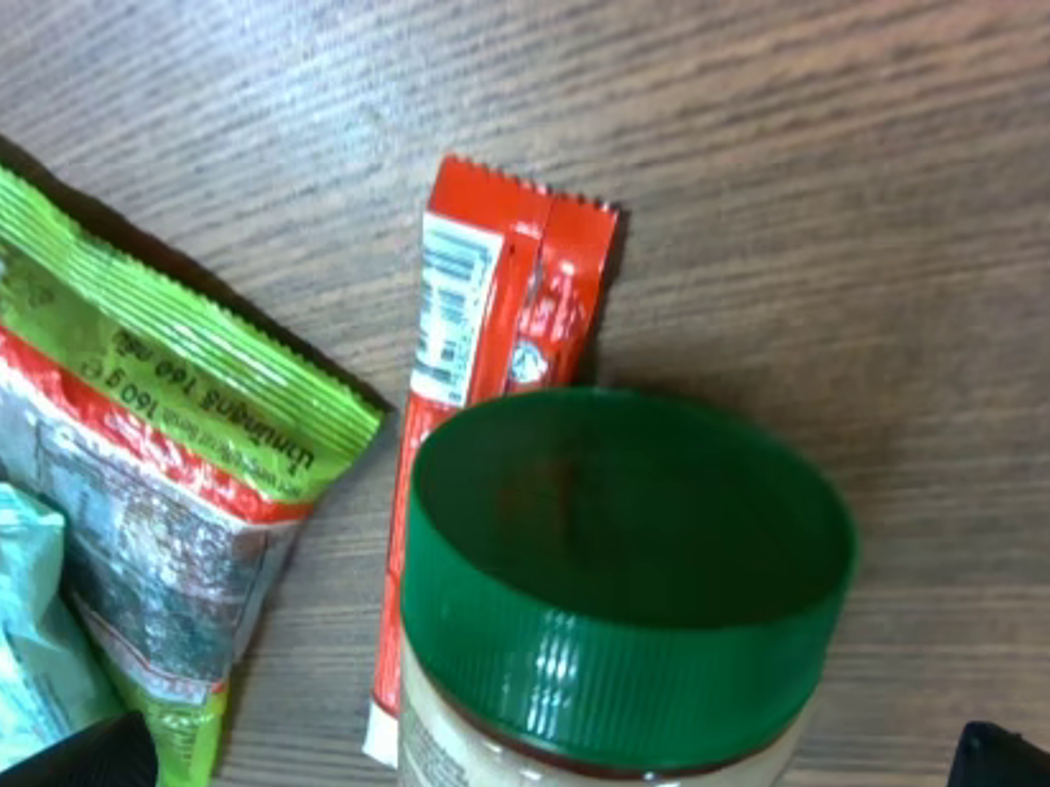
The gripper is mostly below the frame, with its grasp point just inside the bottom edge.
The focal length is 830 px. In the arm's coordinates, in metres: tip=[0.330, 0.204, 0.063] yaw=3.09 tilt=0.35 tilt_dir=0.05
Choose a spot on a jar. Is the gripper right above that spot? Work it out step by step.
Jar: at (635, 543)
Spot straight below the gripper: (571, 712)
Offset right in the image ≈ 0.002 m
Offset up in the image ≈ 0.015 m
Image right, in the arm's axes = (cos(yaw), sin(yaw)) = (cos(3.09), sin(3.09)) = (-0.999, 0.052)
Image up, in the arm's axes = (-sin(yaw), cos(yaw)) = (-0.052, -0.999)
Move = offset right × image right + offset up × image up = 0.002 × (-0.999, 0.052) + 0.015 × (-0.052, -0.999) = (-0.003, -0.015) m
Target = tip + move = (0.330, 0.204) + (-0.003, -0.015) = (0.327, 0.189) m
Length of the move = √((-0.003)² + (-0.015)²) = 0.015 m
Lined up (within 0.02 m)? 0.015 < 0.02, so yes
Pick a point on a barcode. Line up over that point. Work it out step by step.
Barcode: at (460, 245)
Spot straight below the gripper: (571, 712)
Offset right in the image ≈ -0.043 m
Offset up in the image ≈ 0.042 m
Image right, in the arm's axes = (cos(yaw), sin(yaw)) = (cos(3.09), sin(3.09)) = (-0.999, 0.052)
Image up, in the arm's axes = (-sin(yaw), cos(yaw)) = (-0.052, -0.999)
Move = offset right × image right + offset up × image up = -0.043 × (-0.999, 0.052) + 0.042 × (-0.052, -0.999) = (0.041, -0.044) m
Target = tip + move = (0.330, 0.204) + (0.041, -0.044) = (0.371, 0.160) m
Length of the move = √(0.041² + (-0.044)²) = 0.060 m
Lined up before moving (within 0.02 m)? 0.060 ≥ 0.02, so no
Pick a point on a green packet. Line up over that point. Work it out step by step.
Green packet: at (44, 370)
Spot straight below the gripper: (571, 712)
Offset right in the image ≈ -0.132 m
Offset up in the image ≈ 0.012 m
Image right, in the arm's axes = (cos(yaw), sin(yaw)) = (cos(3.09), sin(3.09)) = (-0.999, 0.052)
Image up, in the arm's axes = (-sin(yaw), cos(yaw)) = (-0.052, -0.999)
Move = offset right × image right + offset up × image up = -0.132 × (-0.999, 0.052) + 0.012 × (-0.052, -0.999) = (0.131, -0.019) m
Target = tip + move = (0.330, 0.204) + (0.131, -0.019) = (0.461, 0.185) m
Length of the move = √(0.131² + (-0.019)²) = 0.132 m
Lined up before moving (within 0.02 m)? 0.132 ≥ 0.02, so no
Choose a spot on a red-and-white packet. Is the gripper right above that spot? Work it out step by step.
Red-and-white packet: at (516, 238)
Spot straight below the gripper: (571, 712)
Offset right in the image ≈ -0.032 m
Offset up in the image ≈ 0.043 m
Image right, in the arm's axes = (cos(yaw), sin(yaw)) = (cos(3.09), sin(3.09)) = (-0.999, 0.052)
Image up, in the arm's axes = (-sin(yaw), cos(yaw)) = (-0.052, -0.999)
Move = offset right × image right + offset up × image up = -0.032 × (-0.999, 0.052) + 0.043 × (-0.052, -0.999) = (0.030, -0.045) m
Target = tip + move = (0.330, 0.204) + (0.030, -0.045) = (0.360, 0.159) m
Length of the move = √(0.030² + (-0.045)²) = 0.054 m
Lined up (within 0.02 m)? 0.054 ≥ 0.02, so no
